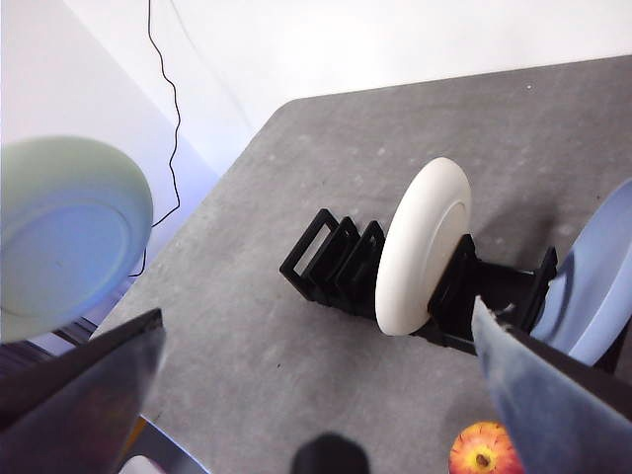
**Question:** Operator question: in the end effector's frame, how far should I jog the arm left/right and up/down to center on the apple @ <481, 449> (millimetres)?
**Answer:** right 134 mm, down 235 mm

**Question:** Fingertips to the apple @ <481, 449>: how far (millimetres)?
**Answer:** about 321 mm

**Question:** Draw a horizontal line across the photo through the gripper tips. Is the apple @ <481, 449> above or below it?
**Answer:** below

